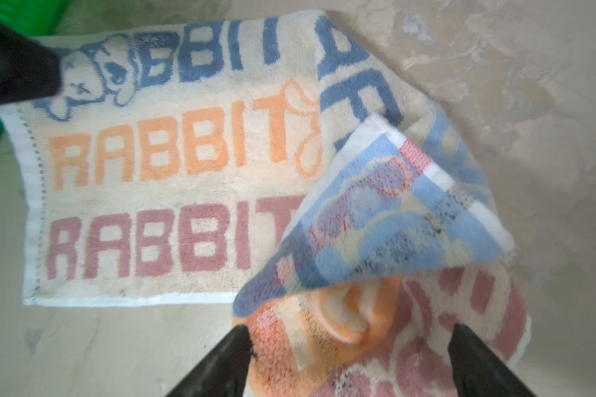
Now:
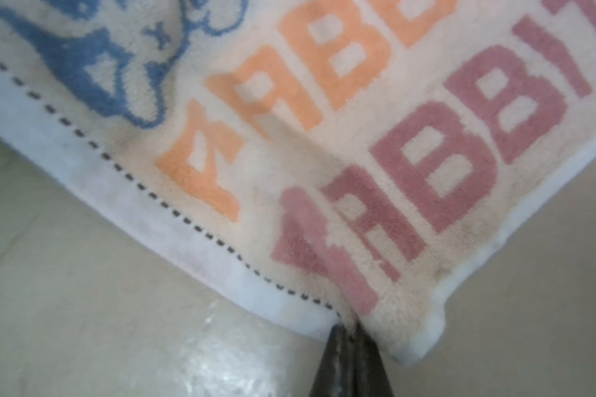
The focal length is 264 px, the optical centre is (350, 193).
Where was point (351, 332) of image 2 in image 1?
moved
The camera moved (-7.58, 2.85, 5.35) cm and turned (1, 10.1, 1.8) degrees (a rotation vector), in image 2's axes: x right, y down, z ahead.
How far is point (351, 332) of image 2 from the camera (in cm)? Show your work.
In image 1: it moved, so can't triangulate
Depth by eye ≈ 9.3 cm
